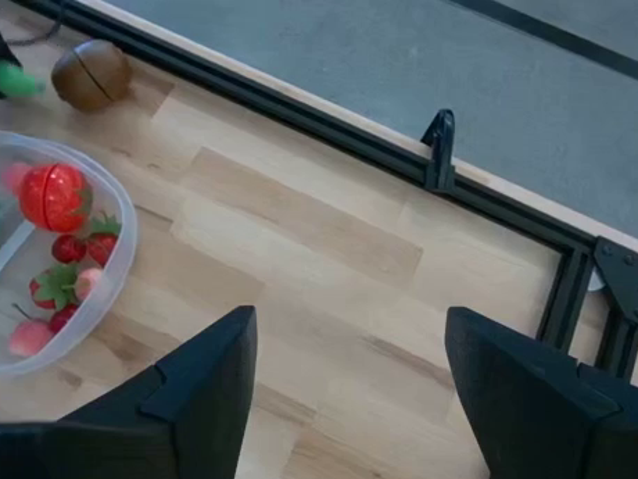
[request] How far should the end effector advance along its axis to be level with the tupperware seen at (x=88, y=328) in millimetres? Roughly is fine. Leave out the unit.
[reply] 187
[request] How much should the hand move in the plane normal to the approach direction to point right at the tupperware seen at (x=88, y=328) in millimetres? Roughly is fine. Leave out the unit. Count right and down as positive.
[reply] [-179, 110]
